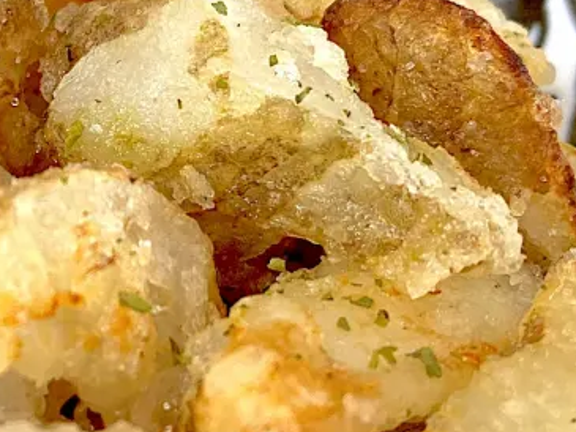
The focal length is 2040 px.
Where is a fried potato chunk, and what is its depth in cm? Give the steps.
Location: (258, 122)
Opposite edges: (78, 8), (513, 267)
Apparent span = sqrt((513 - 78)^2 + (267 - 8)^2) = 506 px
Real span ≈ 4.5 cm
Distance = focal length * real span / apparent span = 2040 * 4.5 / 506 = 18.1 cm
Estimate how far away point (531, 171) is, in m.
0.192
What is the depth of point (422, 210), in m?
0.174
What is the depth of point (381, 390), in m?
0.160
